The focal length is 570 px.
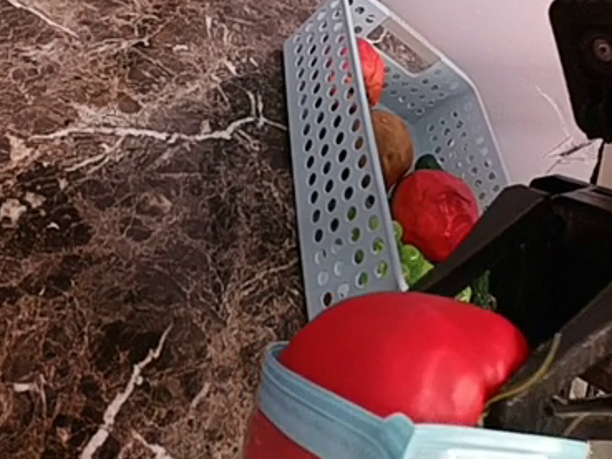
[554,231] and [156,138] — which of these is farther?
[156,138]

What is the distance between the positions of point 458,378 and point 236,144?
11.54 inches

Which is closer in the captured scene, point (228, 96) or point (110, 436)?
point (110, 436)

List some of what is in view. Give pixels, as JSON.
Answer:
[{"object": "clear plastic bag", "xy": [496, 454]}]

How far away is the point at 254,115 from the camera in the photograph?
41.6cm

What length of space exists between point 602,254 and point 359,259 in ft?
0.576

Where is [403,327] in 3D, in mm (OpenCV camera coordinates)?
(22, 22, 126)

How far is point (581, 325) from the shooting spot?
13.2 cm

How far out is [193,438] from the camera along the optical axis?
264mm

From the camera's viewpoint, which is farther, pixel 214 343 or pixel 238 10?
pixel 238 10

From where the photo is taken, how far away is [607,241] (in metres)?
0.170

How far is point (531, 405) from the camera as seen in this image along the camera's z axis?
0.125m

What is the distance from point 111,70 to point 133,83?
0.017 m

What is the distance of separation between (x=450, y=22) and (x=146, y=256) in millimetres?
633

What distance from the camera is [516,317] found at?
0.647ft

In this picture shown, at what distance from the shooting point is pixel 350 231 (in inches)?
13.49

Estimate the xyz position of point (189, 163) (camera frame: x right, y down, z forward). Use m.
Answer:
(-0.072, -0.041, 0.348)

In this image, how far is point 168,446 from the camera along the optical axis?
0.252 metres
